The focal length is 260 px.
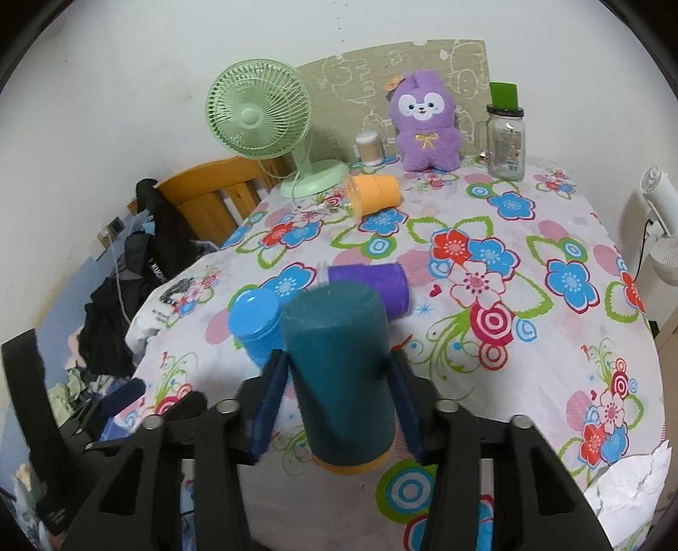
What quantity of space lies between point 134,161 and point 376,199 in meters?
1.13

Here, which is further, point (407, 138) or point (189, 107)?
point (189, 107)

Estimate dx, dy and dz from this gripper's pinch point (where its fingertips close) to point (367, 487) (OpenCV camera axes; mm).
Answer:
(22, 118, 32)

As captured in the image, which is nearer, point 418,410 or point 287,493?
point 418,410

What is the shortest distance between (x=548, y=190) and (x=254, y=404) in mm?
534

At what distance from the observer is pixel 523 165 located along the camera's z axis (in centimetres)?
34.7

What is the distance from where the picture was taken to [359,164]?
59.3 centimetres

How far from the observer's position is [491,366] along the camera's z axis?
197 millimetres

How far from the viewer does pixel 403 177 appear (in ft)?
1.57

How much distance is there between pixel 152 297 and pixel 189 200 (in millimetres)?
424

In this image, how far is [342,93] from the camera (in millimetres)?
483

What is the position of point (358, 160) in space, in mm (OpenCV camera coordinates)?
(54, -330, 609)

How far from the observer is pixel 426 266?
11.82 inches

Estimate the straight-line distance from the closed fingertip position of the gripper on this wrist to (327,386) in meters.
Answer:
0.03

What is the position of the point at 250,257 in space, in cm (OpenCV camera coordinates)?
(-15.0, -5.6, 43.4)

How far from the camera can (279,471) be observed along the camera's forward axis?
0.19m

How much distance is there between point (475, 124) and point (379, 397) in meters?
0.61

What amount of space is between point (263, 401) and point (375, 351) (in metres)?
0.05

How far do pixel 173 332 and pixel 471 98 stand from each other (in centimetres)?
73.7

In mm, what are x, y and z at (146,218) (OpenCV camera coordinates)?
(-813, -304, 867)

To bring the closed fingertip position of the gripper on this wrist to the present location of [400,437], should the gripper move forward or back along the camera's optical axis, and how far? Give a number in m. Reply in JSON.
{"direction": "forward", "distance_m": 0.054}

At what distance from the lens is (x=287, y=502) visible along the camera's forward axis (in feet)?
0.54

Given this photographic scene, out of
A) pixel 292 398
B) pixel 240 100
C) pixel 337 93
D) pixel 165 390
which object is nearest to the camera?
pixel 292 398

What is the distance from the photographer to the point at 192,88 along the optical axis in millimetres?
518

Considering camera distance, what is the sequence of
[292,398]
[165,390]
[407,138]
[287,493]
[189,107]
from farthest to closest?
[189,107] → [407,138] → [165,390] → [292,398] → [287,493]

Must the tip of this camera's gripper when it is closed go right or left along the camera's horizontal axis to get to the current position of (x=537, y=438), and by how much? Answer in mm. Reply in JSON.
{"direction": "right", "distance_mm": 60}

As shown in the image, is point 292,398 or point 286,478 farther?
point 292,398
